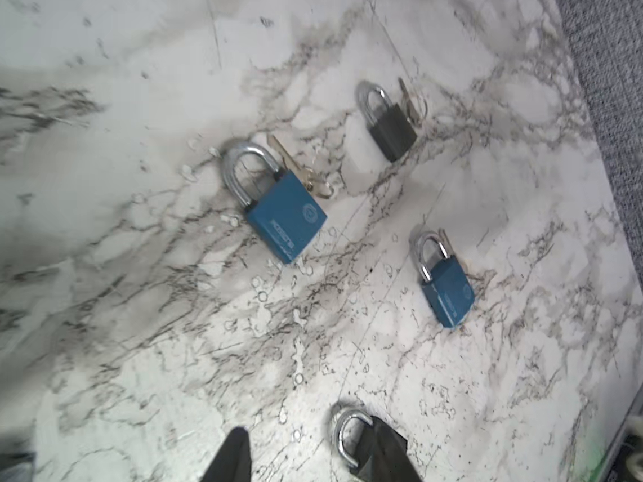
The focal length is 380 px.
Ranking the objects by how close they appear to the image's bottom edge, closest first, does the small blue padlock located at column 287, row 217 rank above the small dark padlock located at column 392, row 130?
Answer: yes
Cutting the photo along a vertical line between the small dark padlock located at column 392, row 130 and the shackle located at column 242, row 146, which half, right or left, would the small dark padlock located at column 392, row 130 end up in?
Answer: right
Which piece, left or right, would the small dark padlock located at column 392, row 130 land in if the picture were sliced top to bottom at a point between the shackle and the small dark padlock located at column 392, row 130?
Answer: right
